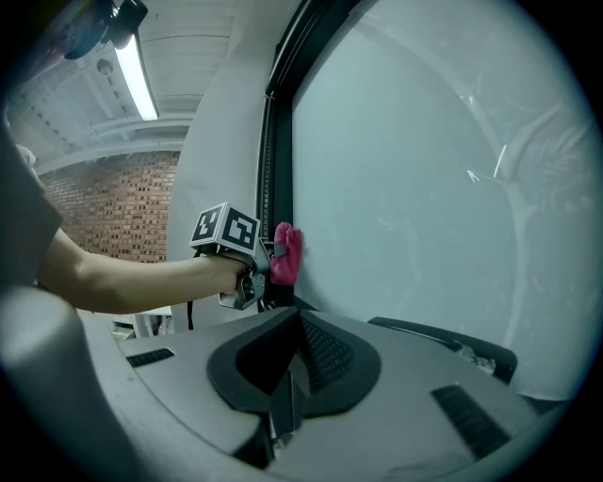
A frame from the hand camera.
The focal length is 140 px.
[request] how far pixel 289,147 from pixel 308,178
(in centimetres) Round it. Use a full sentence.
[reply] The real-world distance between pixel 289,147 and pixel 308,178 is approximately 18 cm.
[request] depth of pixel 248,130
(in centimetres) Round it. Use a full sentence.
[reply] The distance between the lens and pixel 248,130 is 45 cm.
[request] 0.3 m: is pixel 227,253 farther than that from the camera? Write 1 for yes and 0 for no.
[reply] 0
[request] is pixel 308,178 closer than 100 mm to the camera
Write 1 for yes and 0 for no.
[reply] 0
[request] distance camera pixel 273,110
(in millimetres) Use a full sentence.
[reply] In camera coordinates, pixel 273,110 has a depth of 410 mm.
